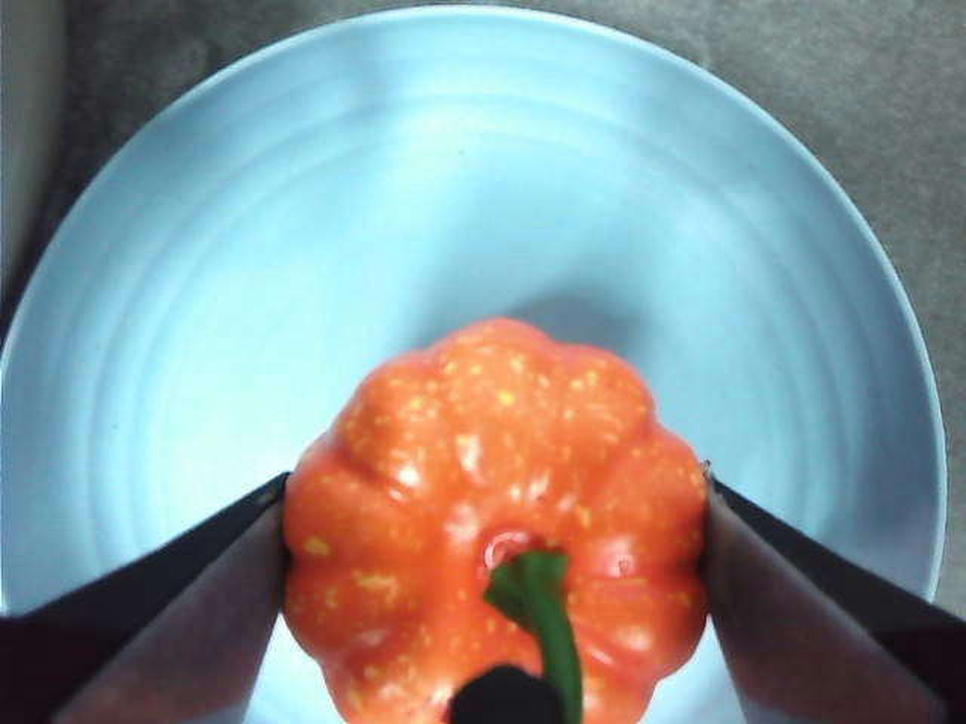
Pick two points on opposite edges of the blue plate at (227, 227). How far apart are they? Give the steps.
Real span ≈ 18.8 cm
Edges: (16, 314), (905, 299)
Span in the image = √((905 - 16)² + (314 - 299)²) = 889 px
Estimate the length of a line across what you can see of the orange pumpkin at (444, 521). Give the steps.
Real span ≈ 7.0 cm
Edges: (284, 521), (702, 521)
Span in the image = 702 - 284 = 418 px
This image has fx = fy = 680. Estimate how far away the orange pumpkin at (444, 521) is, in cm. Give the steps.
Depth = focal length · real span / span in the image = 680 · 7.0 / 418 = 11.4 cm
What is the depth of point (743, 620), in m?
0.11
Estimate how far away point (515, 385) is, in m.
0.11
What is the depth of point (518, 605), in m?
0.10
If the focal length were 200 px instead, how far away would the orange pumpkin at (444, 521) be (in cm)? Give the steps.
Depth = focal length · real span / span in the image = 200 · 7.0 / 418 = 3.3 cm
